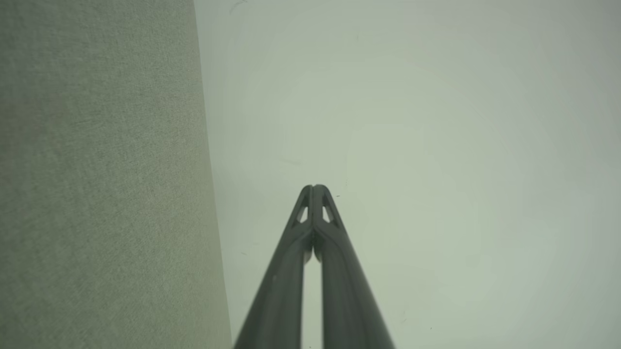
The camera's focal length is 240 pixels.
Where along the depth axis is the point at (535, 201), counting from the camera, in metres? Digits only. Answer: 0.527
Where along the depth axis is the point at (215, 143), counting from the camera, in metres? Digits only. Answer: 0.532
Where along the depth axis is the point at (259, 39), counting from the camera, in metres? Digits only. Answer: 0.458
